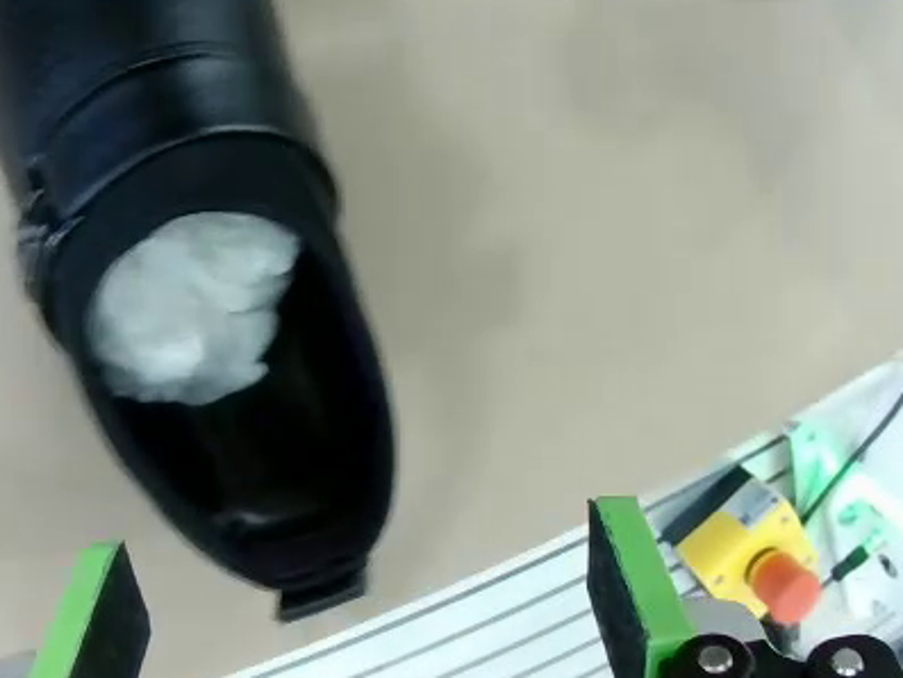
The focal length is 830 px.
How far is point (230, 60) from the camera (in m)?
0.179
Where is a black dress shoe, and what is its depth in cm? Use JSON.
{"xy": [142, 98], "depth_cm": 17.1}
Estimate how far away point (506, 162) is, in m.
0.275
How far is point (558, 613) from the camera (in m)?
0.514
